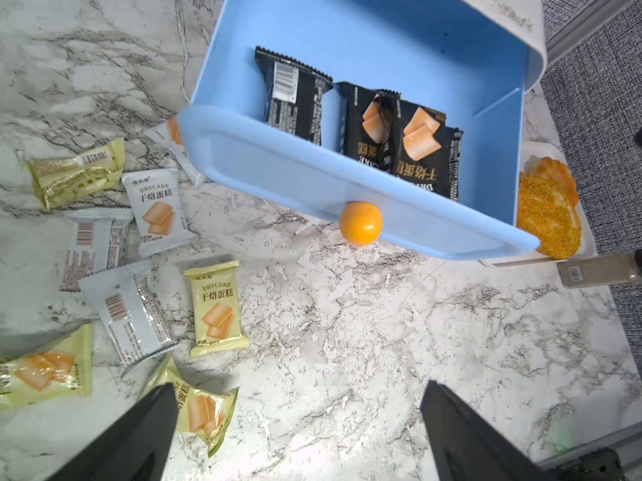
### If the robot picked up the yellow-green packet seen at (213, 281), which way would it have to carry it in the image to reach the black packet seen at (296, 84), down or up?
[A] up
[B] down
[A] up

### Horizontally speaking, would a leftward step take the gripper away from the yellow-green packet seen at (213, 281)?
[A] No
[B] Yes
[A] No

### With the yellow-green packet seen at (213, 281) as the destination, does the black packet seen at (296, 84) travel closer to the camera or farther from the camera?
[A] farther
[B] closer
[A] farther

